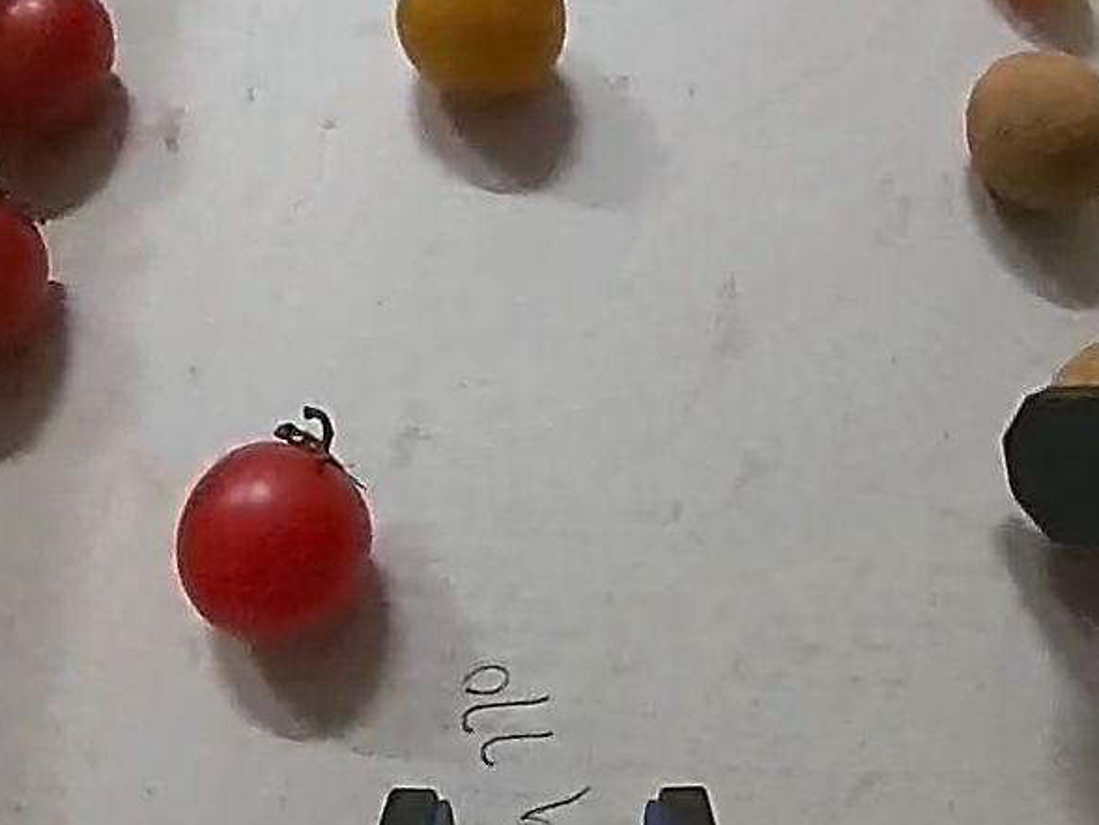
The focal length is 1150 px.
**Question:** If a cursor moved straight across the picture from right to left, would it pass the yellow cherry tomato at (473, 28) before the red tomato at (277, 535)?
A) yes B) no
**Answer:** A)

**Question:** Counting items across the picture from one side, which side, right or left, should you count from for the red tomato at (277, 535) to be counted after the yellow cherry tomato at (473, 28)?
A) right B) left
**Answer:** A)

